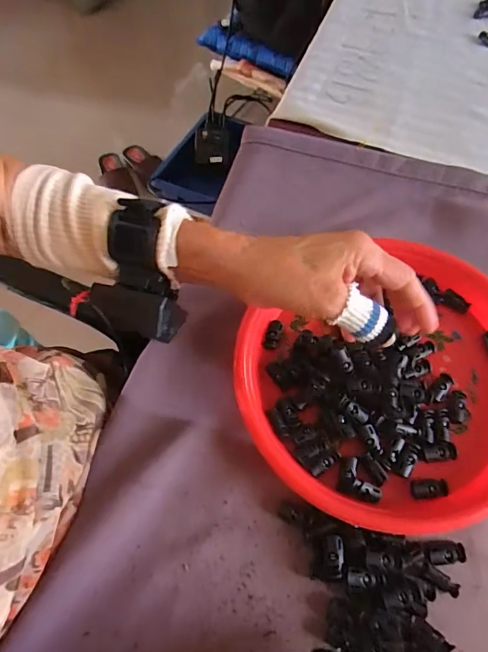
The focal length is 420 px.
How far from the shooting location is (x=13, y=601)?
27.7 centimetres

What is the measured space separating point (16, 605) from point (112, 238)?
25.0 cm

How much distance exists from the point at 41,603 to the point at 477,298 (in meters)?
0.429

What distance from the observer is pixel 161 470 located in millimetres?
335

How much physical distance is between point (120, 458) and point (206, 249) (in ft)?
0.619

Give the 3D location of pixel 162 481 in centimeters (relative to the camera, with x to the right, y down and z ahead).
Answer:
(-6.4, 12.4, 33.3)

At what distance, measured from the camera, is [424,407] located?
1.096 feet

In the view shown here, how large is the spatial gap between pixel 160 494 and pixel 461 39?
720mm

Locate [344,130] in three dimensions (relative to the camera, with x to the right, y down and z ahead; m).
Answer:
(0.129, -0.246, 0.522)

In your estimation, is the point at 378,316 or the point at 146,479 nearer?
the point at 378,316

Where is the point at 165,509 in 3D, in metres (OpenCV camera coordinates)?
(-0.060, 0.143, 0.326)

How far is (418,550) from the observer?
0.945 feet

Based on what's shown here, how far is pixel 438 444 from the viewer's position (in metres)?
0.322

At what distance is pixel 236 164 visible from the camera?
0.532 meters

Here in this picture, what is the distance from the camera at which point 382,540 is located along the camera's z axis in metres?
0.295

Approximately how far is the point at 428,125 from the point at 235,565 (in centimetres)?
54.2

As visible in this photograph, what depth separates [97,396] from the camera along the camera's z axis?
378 millimetres

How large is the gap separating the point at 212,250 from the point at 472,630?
0.316 m

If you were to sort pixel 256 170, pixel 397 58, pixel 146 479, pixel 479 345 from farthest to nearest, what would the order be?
pixel 397 58, pixel 256 170, pixel 479 345, pixel 146 479

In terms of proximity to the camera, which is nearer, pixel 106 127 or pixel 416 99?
pixel 416 99

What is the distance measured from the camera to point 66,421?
1.120 feet

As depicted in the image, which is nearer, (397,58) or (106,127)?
(397,58)

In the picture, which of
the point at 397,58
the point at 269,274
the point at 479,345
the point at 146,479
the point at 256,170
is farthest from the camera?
the point at 397,58
